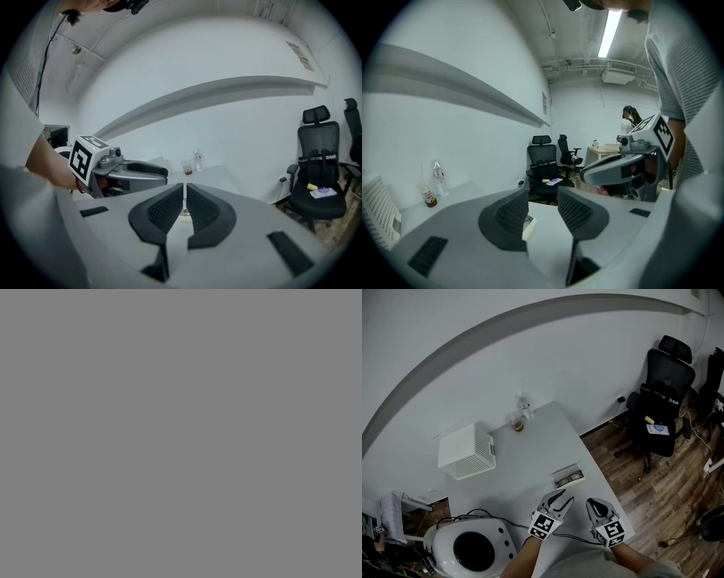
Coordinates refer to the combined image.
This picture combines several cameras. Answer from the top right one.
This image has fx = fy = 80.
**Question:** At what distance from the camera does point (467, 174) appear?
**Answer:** 49.7 cm.

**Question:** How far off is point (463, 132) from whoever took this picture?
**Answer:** 47.9 cm.

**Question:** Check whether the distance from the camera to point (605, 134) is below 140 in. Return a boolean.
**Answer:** True

